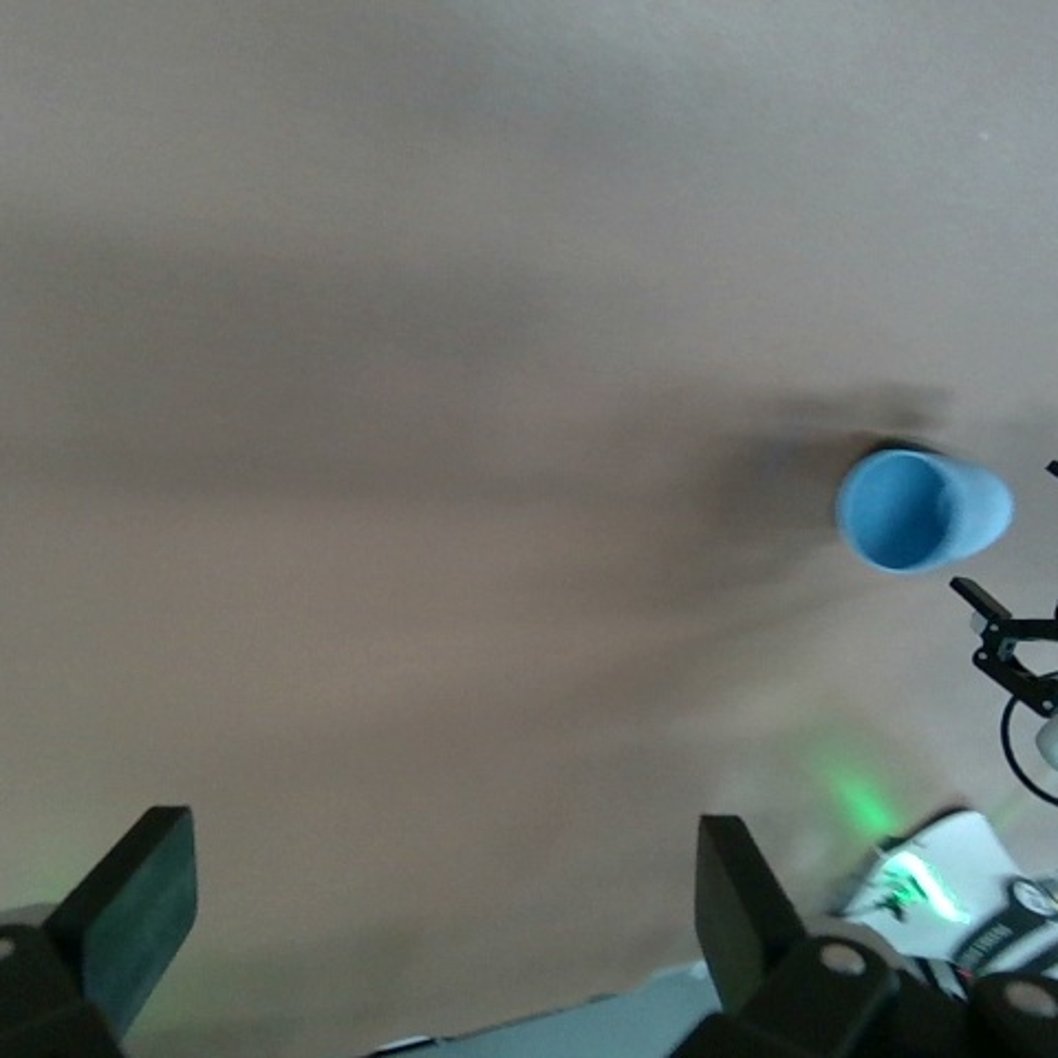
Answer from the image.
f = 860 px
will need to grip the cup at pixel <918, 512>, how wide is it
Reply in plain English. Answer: The cup at pixel <918, 512>: about 3.0 inches.
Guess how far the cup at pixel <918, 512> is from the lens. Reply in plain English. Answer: Close to 22.1 inches.
